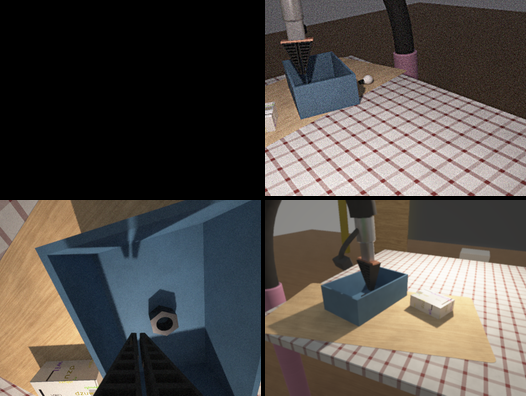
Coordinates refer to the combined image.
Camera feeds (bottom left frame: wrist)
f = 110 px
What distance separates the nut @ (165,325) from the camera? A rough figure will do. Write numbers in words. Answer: Eighteen centimetres
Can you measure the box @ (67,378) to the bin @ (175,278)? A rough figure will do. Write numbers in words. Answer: Twenty-four centimetres
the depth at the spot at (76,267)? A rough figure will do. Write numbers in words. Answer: Ten centimetres
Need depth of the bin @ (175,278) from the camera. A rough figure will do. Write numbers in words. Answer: Sixteen centimetres
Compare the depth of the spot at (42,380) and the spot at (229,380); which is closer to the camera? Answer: The spot at (229,380)
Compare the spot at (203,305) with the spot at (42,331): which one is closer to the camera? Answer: The spot at (203,305)
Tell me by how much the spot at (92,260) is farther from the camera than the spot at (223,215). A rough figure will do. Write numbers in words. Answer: Four centimetres
